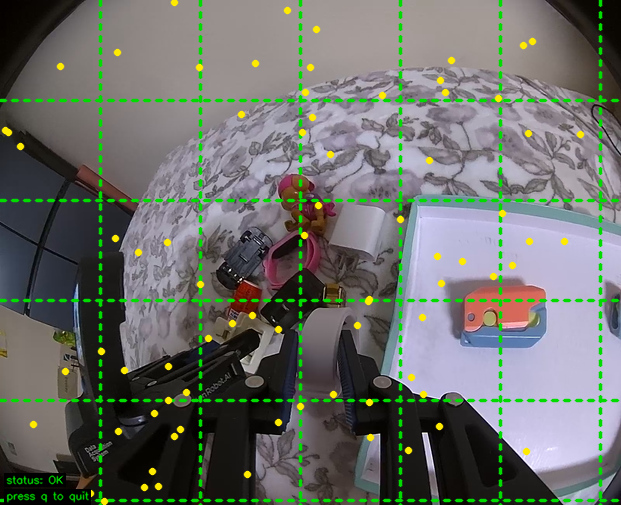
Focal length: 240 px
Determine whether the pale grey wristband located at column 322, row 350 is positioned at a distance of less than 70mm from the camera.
Nope
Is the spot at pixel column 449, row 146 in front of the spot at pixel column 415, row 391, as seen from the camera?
Nope
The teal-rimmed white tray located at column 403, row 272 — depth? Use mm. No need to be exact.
169
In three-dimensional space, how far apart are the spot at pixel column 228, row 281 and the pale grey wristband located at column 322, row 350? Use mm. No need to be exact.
180
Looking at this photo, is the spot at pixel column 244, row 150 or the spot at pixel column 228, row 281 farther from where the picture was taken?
spot at pixel column 244, row 150
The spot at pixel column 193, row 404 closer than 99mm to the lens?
Yep
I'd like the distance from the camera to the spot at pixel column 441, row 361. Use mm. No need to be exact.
154
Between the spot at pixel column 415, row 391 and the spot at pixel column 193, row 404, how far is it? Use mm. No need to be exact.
156
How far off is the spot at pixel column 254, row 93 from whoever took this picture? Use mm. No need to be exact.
434
